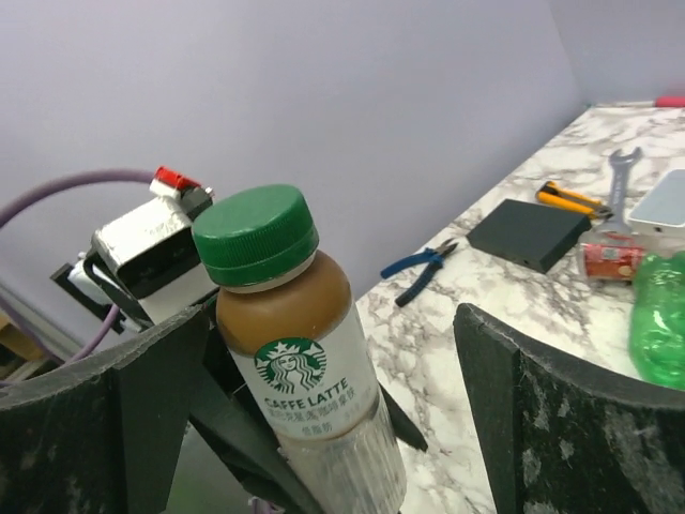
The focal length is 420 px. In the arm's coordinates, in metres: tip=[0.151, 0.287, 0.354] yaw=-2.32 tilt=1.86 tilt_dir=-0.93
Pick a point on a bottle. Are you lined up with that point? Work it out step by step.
Bottle: at (289, 323)
Spot straight below the gripper: (329, 315)
Offset right in the picture ≈ -0.008 m
Offset up in the picture ≈ -0.010 m
Picture right, in the arm's axes = (cos(yaw), sin(yaw)) = (cos(-2.32), sin(-2.32)) = (-0.681, -0.732)
Picture up, in the arm's axes = (-sin(yaw), cos(yaw)) = (0.732, -0.681)
Move = offset right × picture right + offset up × picture up = -0.008 × (-0.681, -0.732) + (-0.010) × (0.732, -0.681) = (-0.002, 0.013) m
Goal = tip + move = (0.151, 0.287) + (-0.002, 0.013) = (0.149, 0.300) m
Length of the move = √((-0.002)² + 0.013²) = 0.013 m
Lined up (within 0.02 m)? 0.013 < 0.02, so yes
